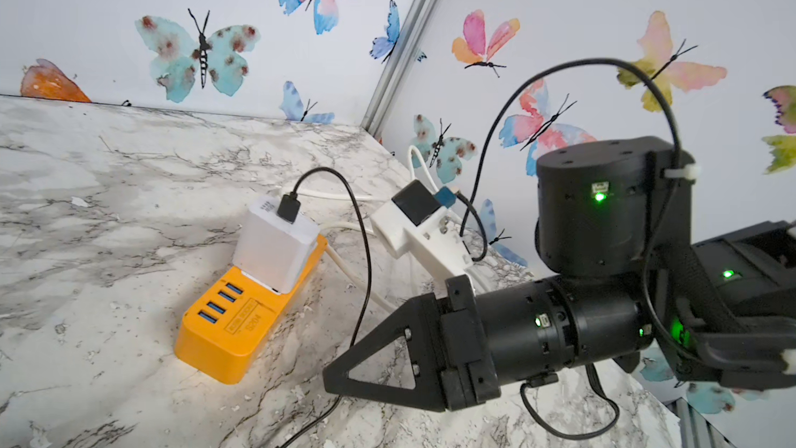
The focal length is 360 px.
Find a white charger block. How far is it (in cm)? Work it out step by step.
Pixel: (276, 243)
Endpoints: (242, 227), (306, 260)
Size in pixels = sqrt((306 - 242)^2 + (260 - 227)^2) = 72 px
Physical size: about 5.1 cm
Distance = focal length * physical size / size in pixels = 360 * 5.1 / 72 = 25.5 cm
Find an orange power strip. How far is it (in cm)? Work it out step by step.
Pixel: (230, 319)
Endpoints: (221, 277), (280, 316)
Size in pixels = sqrt((280 - 221)^2 + (316 - 277)^2) = 71 px
Physical size: about 5.0 cm
Distance = focal length * physical size / size in pixels = 360 * 5.0 / 71 = 25.4 cm
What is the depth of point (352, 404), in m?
0.283
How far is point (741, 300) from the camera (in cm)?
17.0
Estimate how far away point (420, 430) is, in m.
0.297
